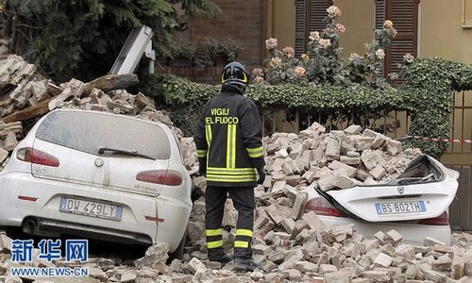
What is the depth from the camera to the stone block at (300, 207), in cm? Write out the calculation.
Edges: (303, 192), (294, 220)
True size parallel to the image plane ~ 28.8 cm
Apparent size = sqrt((303 - 294)**2 + (220 - 192)**2) = 29 px
Focal length ~ 1720 px
Distance from the camera = focal length * true size / apparent size = 1720 * 28.8 / 29 = 1708.1 cm
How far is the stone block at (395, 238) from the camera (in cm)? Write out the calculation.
Edges: (389, 230), (398, 243)
True size parallel to the image plane ~ 14.2 cm
Apparent size = sqrt((398 - 389)**2 + (243 - 230)**2) = 16 px
Distance from the camera = focal length * true size / apparent size = 1720 * 14.2 / 16 = 1526.5 cm
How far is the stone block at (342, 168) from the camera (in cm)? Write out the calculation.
Edges: (328, 163), (356, 173)
True size parallel to the image plane ~ 31.6 cm
Apparent size = sqrt((356 - 328)**2 + (173 - 163)**2) = 30 px
Distance from the camera = focal length * true size / apparent size = 1720 * 31.6 / 30 = 1811.7 cm
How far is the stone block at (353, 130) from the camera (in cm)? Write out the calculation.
Edges: (344, 129), (360, 131)
True size parallel to the image plane ~ 19.4 cm
Apparent size = sqrt((360 - 344)**2 + (131 - 129)**2) = 16 px
Distance from the camera = focal length * true size / apparent size = 1720 * 19.4 / 16 = 2085.5 cm
